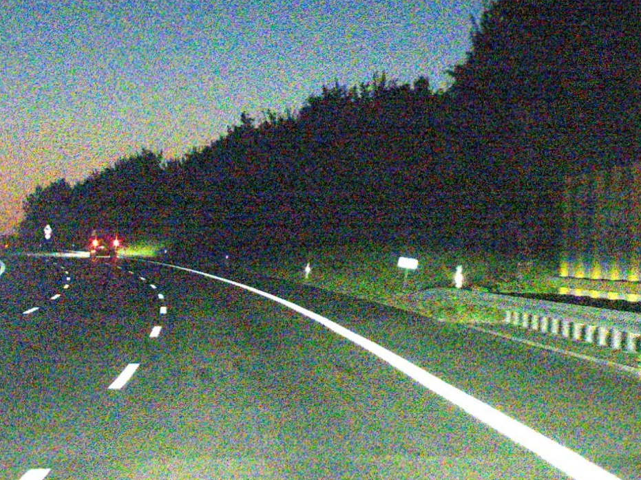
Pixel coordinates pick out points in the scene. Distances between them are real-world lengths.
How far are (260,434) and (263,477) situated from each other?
13.2 ft

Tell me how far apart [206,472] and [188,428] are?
168 inches

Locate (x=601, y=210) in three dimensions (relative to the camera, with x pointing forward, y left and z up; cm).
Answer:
(4874, -579, 61)

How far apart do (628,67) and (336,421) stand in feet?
136

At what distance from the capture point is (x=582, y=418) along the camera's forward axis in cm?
2282

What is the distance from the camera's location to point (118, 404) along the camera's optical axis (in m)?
25.1

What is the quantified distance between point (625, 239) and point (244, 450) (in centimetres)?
2868

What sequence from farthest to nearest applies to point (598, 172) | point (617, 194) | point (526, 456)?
1. point (598, 172)
2. point (617, 194)
3. point (526, 456)

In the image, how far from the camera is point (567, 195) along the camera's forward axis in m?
52.3

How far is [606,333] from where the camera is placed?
4061cm

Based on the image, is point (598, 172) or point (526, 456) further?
point (598, 172)

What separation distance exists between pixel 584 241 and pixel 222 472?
34148mm

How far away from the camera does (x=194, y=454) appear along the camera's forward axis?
18814 millimetres

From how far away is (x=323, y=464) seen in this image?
17.6 meters

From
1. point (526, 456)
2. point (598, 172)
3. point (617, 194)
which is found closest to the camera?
point (526, 456)

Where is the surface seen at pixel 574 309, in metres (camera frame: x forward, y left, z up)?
(42.52, -4.57, -1.24)

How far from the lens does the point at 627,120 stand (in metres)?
62.7

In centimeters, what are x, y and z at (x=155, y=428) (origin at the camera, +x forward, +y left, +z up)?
(2161, 151, -172)

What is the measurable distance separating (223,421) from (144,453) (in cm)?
376

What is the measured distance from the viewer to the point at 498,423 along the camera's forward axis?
22016 millimetres

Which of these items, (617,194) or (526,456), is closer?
(526,456)

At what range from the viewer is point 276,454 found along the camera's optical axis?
18635 millimetres
